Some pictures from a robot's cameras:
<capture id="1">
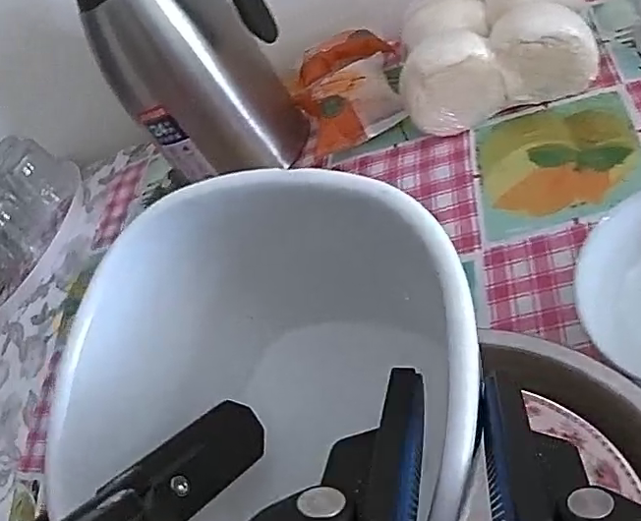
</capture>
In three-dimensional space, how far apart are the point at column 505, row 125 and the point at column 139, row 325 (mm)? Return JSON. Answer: {"answer_mm": 344}
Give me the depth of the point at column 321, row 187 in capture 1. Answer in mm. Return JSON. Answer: {"answer_mm": 141}
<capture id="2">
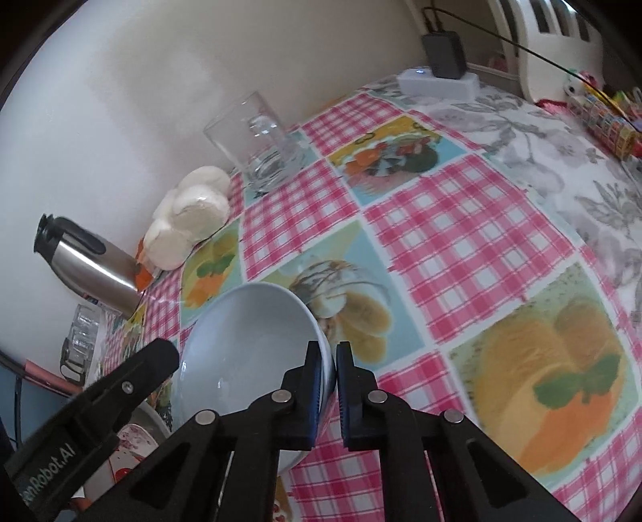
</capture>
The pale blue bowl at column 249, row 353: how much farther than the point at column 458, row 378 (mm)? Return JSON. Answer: {"answer_mm": 32}
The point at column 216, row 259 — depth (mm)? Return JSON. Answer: {"answer_mm": 276}
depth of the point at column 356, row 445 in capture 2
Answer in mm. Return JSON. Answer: {"answer_mm": 62}
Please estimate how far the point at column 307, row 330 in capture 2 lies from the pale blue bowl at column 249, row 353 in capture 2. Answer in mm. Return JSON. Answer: {"answer_mm": 48}
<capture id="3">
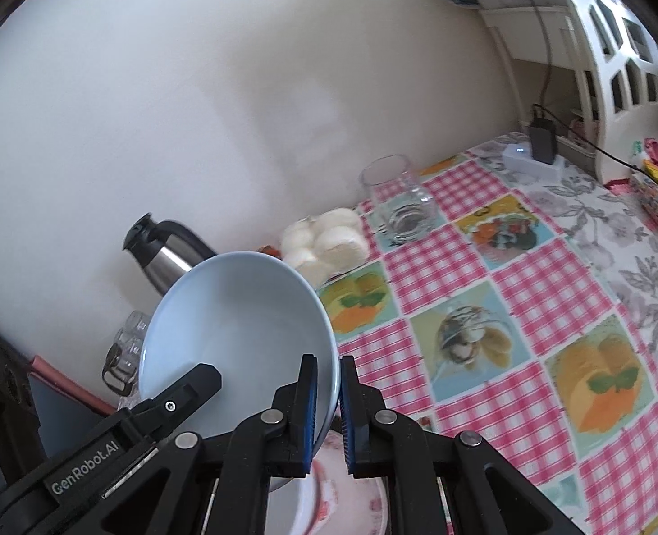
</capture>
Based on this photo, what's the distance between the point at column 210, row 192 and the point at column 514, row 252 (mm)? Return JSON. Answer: {"answer_mm": 575}
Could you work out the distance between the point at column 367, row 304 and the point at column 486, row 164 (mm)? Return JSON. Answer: {"answer_mm": 351}
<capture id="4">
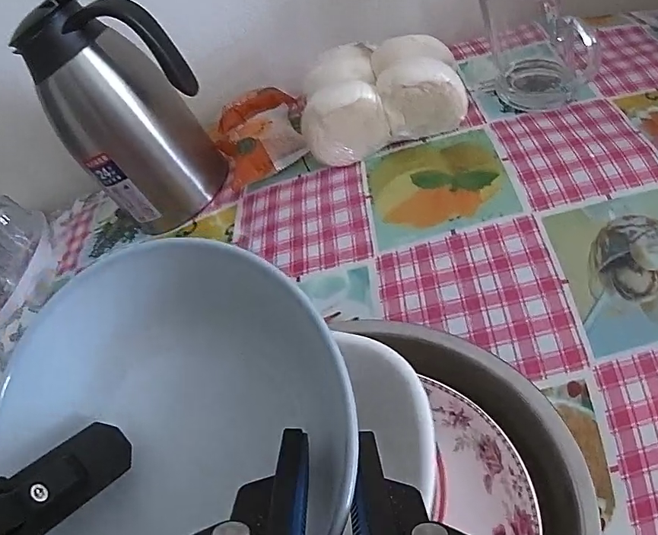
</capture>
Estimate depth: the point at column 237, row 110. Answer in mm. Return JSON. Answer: {"answer_mm": 500}
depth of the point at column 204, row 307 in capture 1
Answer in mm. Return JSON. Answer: {"answer_mm": 169}
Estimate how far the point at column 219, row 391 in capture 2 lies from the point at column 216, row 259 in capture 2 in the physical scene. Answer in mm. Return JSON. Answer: {"answer_mm": 178}
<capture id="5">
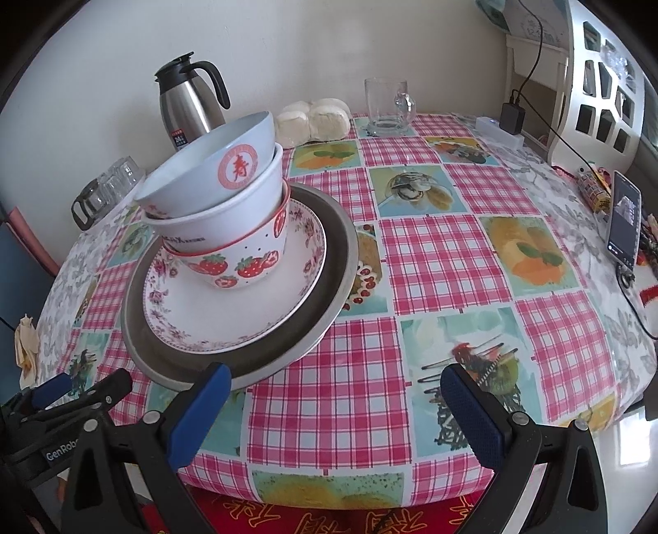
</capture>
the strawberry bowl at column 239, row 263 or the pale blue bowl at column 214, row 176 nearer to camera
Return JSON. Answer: {"answer": "pale blue bowl"}
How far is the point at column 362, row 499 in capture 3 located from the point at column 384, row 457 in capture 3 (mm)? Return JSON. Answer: {"answer_mm": 212}
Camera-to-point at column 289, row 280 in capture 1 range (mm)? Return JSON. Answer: {"answer_mm": 167}
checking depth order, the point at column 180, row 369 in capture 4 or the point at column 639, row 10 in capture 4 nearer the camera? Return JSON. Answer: {"answer": "point at column 180, row 369 in capture 4"}
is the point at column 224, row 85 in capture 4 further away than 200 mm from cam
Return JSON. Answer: {"answer": true}
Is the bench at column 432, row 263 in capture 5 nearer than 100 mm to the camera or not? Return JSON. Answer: {"answer": false}
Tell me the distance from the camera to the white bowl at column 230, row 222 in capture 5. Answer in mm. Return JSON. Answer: {"answer_mm": 141}
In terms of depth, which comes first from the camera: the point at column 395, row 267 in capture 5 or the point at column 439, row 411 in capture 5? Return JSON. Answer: {"answer": "point at column 439, row 411 in capture 5"}
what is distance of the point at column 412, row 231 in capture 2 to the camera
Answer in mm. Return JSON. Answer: {"answer_mm": 170}
